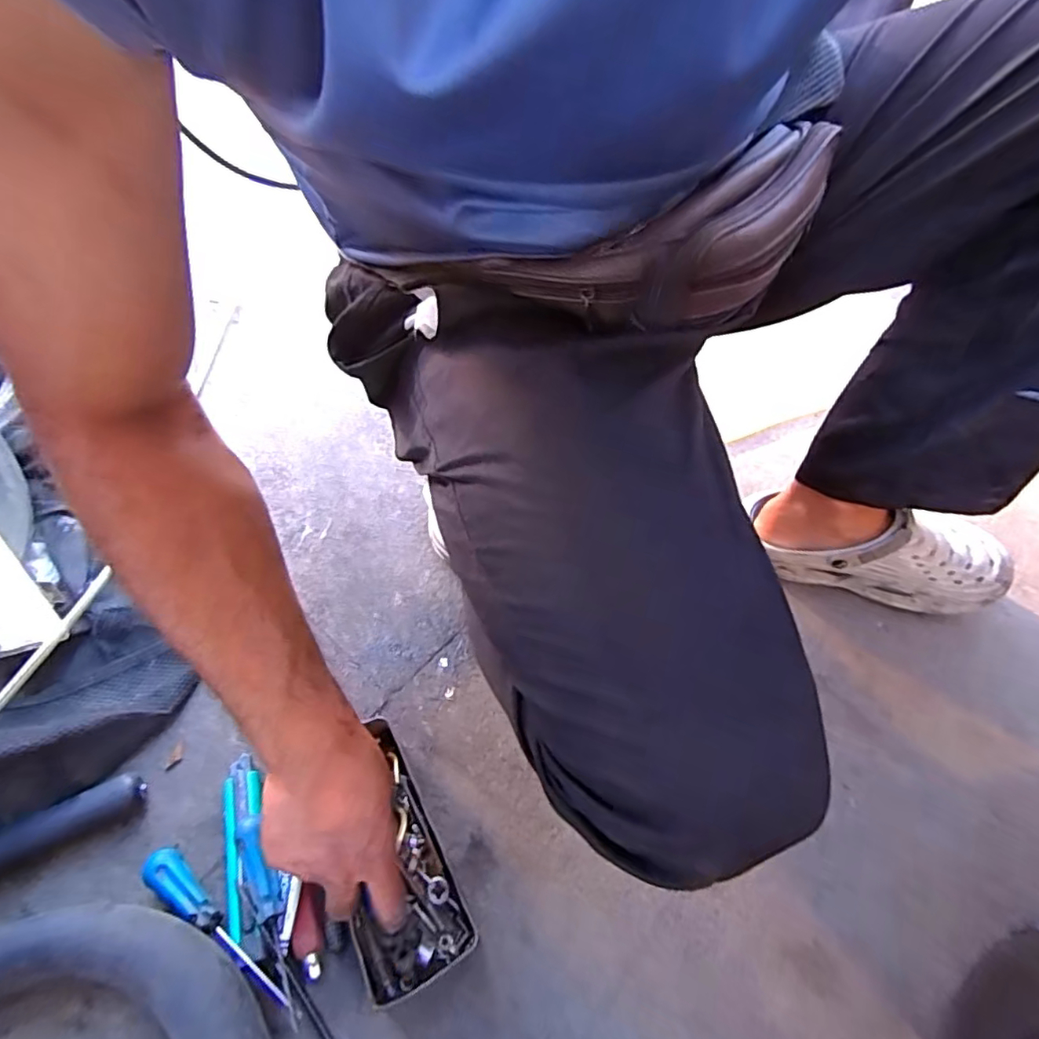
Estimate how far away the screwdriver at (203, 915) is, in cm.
44.5
